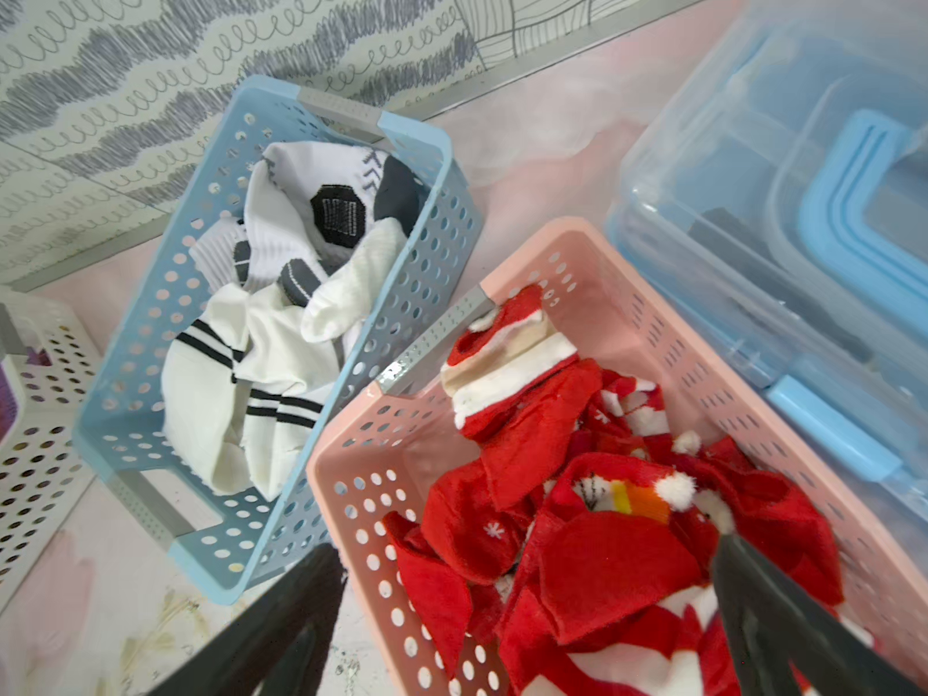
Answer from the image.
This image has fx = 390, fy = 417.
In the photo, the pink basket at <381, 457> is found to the left of the gripper.
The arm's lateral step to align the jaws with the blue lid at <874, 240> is 12 cm to the right.
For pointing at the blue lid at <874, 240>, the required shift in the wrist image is up.
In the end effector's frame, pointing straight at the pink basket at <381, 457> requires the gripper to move down.
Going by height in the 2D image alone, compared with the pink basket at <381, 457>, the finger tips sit lower.
